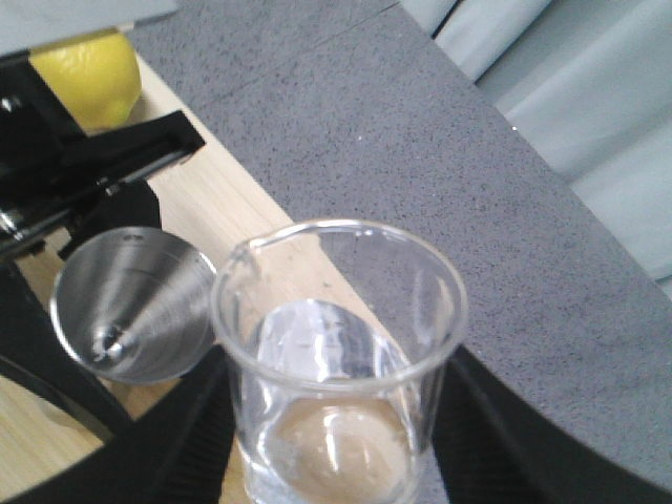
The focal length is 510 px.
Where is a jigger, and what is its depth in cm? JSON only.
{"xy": [131, 291], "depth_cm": 15.9}
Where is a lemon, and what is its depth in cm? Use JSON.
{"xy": [89, 70], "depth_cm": 26.4}
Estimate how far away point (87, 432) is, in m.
0.247
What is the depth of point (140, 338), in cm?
15.5
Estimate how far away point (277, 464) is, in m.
0.125
